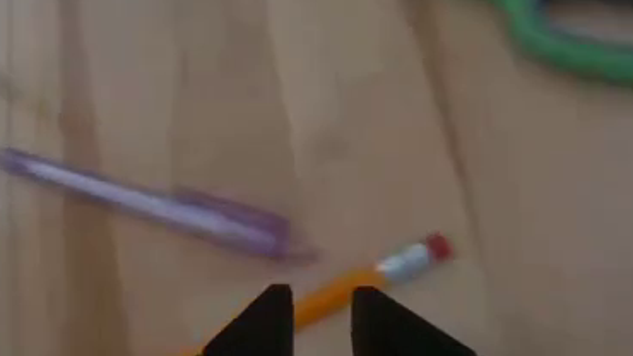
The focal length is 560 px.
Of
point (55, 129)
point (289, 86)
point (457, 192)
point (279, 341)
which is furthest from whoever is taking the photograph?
point (55, 129)

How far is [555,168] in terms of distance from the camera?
144 mm

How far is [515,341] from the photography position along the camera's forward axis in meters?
0.132

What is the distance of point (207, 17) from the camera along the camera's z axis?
0.642 ft

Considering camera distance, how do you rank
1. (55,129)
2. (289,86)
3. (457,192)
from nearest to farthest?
1. (457,192)
2. (289,86)
3. (55,129)

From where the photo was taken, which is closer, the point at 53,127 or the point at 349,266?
the point at 349,266

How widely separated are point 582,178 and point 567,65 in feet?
0.098

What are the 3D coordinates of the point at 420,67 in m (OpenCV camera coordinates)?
(0.029, -0.031, 0.164)

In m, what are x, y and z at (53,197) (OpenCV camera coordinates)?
(-0.095, 0.007, 0.194)

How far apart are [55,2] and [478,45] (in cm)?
16.8

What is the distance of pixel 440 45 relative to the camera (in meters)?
0.164

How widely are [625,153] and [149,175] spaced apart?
0.453ft

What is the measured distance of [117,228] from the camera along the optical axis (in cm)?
18.1

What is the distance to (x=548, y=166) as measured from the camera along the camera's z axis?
14.4 centimetres

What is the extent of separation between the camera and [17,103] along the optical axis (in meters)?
0.215

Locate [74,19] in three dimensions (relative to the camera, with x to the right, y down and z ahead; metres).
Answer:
(-0.096, -0.063, 0.218)

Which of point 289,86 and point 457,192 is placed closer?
point 457,192

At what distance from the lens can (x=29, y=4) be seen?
0.230 meters

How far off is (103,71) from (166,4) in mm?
34

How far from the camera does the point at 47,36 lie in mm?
220

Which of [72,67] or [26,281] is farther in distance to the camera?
[72,67]

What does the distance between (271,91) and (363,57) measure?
0.100 feet

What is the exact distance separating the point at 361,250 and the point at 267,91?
0.199ft
